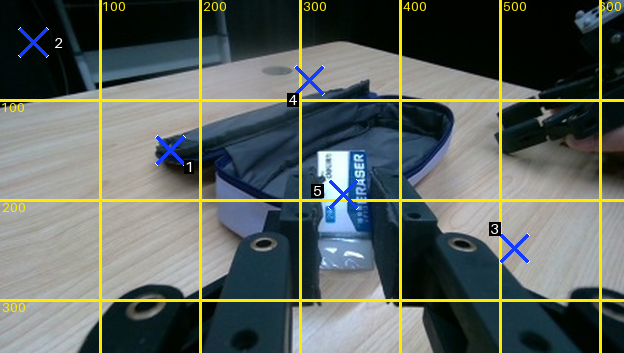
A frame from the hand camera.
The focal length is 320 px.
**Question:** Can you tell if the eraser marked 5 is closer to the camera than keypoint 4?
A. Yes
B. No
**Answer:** A.

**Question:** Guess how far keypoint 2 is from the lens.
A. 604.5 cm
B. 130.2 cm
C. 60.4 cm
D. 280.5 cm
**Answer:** B.

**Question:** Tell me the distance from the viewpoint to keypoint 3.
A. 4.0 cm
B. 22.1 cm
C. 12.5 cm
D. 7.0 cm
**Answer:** B.

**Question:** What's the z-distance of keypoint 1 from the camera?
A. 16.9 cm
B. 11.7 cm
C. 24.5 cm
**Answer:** C.

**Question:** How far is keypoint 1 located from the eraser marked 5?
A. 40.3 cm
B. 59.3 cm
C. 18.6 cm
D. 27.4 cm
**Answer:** C.

